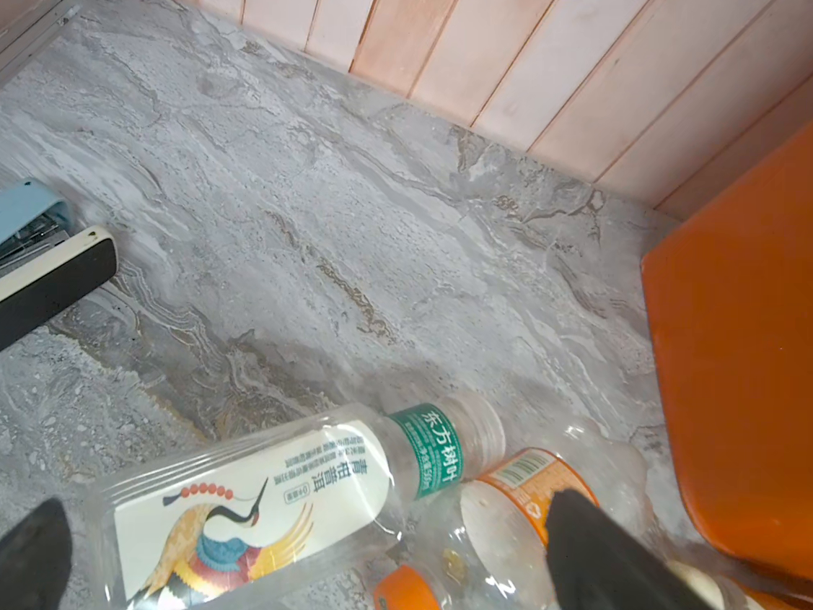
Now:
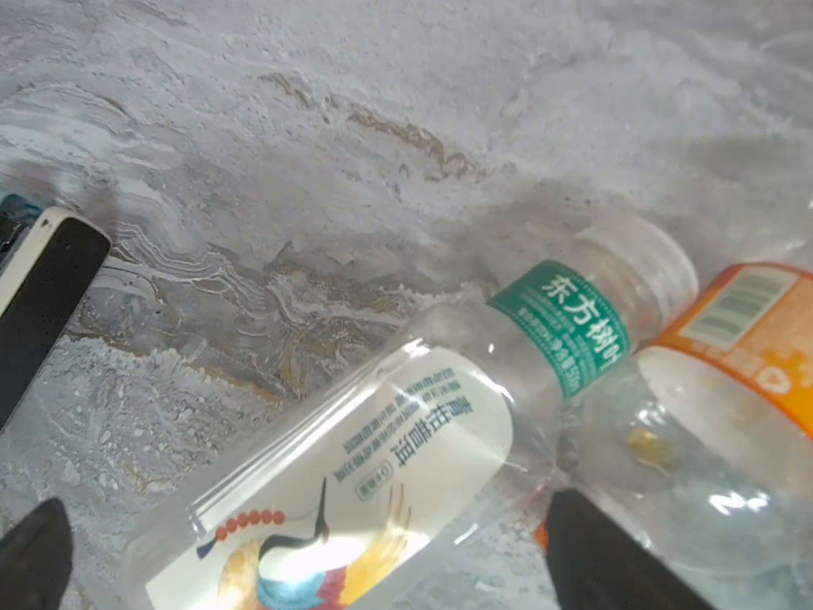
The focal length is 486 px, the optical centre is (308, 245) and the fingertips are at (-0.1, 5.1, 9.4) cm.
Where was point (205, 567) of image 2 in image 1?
[165, 513]
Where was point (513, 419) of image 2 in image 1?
[388, 491]
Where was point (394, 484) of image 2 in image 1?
[308, 502]
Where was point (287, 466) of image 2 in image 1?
[242, 462]
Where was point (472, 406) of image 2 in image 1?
[367, 469]
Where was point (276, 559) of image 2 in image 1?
[217, 524]
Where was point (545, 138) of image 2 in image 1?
[435, 335]
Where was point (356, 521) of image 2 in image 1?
[278, 517]
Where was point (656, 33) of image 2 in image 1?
[509, 302]
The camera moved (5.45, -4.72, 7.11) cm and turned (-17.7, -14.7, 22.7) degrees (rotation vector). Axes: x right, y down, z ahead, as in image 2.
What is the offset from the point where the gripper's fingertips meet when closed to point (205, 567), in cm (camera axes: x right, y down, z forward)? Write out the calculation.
Same point in image 1: (165, 513)
Lens distortion: small
Without the rotation = (165, 513) rotated by (17.7, 14.7, -22.7) degrees = (372, 347)
Parallax in y = 347 - 567 = -220 px
Pixels from centre = 347 - 245 = 102 px
Depth = (focal length * move down - pixels from centre * move ahead) / parallax = (486 * (-4.72) - 102 * 7.11) / (-220) = (-2293.92 - 725.22) / (-220) = -3019.14 / (-220) = 13.7 cm
Right of the camera ~ -2.9 cm
Down from the camera ~ 8.5 cm
From the fingertips = (right, down, depth) - fingertips = (-2.9, 8.5, 13.7) - (-0.1, 5.1, 9.4) = (-2.8, 3.4, 4.3) cm
Would closing now pinch that exact spot? no
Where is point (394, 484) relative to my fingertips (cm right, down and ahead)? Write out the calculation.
Same point in image 1: (308, 502)
Lens distortion: small
Without the rotation = (308, 502) rotated by (17.7, 14.7, -22.7) degrees = (494, 301)
Parallax in y = 301 - 484 = -183 px
Pixels from centre = 301 - 245 = 56 px
Depth = (focal length * move down - pixels from centre * move ahead) / parallax = (486 * (-4.72) - 56 * 7.11) / (-183) = (-2293.92 - 398.16) / (-183) = -2692.08 / (-183) = 14.7 cm
Right of the camera ~ 2.6 cm
Down from the camera ~ 6.8 cm
From the fingertips = (right, down, depth) - fingertips = (2.6, 6.8, 14.7) - (-0.1, 5.1, 9.4) = (2.7, 1.7, 5.3) cm
Would closing now pinch that exact spot? no
